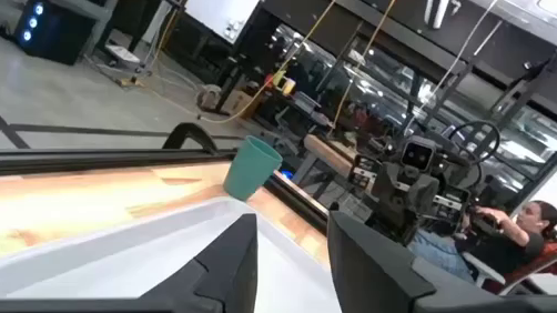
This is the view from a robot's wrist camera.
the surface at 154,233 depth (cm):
40.3
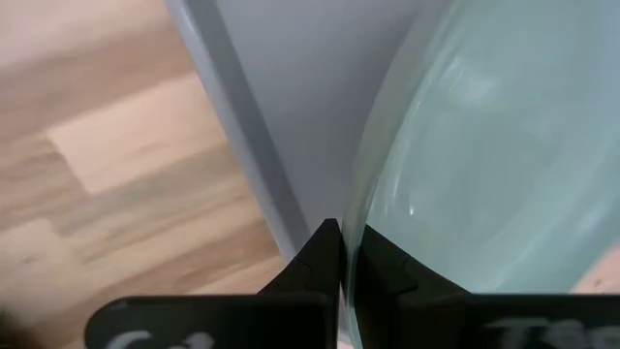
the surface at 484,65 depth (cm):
12.8
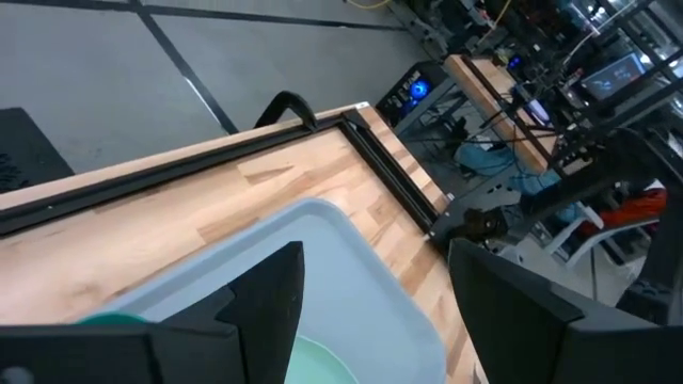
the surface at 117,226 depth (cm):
38.9
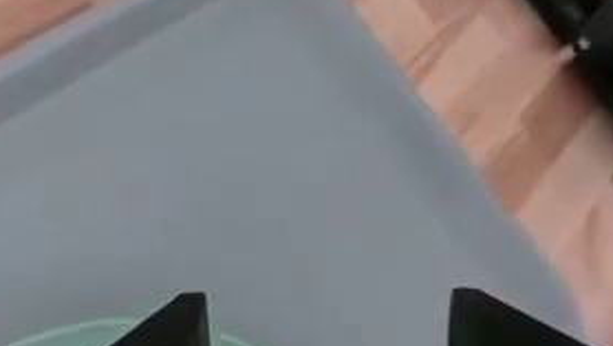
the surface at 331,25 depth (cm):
45.2
